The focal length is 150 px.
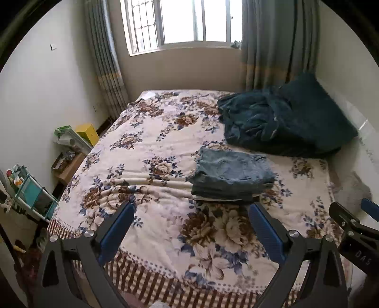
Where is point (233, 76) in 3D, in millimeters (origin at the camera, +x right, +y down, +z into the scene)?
(497, -977, 1438)

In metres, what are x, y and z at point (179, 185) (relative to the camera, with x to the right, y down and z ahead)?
(-0.051, 0.121, 0.699)

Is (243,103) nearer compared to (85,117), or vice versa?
(243,103)

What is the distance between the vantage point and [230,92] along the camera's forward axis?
139.8cm

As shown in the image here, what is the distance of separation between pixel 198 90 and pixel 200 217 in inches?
53.26

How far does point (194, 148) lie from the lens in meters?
0.88

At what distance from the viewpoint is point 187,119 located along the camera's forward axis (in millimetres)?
1094

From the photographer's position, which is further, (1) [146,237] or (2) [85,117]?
(2) [85,117]

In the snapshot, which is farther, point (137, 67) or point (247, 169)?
point (137, 67)

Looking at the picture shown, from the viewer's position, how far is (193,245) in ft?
1.68

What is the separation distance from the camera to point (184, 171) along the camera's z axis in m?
0.76

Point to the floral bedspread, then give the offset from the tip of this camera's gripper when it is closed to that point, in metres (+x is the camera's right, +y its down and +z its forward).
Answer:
(152, 151), offset (-0.237, -0.088, 0.745)

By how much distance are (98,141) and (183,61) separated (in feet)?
4.24

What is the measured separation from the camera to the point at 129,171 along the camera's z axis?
2.556 feet

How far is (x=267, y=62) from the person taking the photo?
1.13 m

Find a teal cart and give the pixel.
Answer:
(31, 194)

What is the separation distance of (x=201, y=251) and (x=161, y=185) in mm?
369

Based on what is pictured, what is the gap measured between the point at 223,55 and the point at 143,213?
167.4 centimetres

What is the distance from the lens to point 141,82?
1725 mm
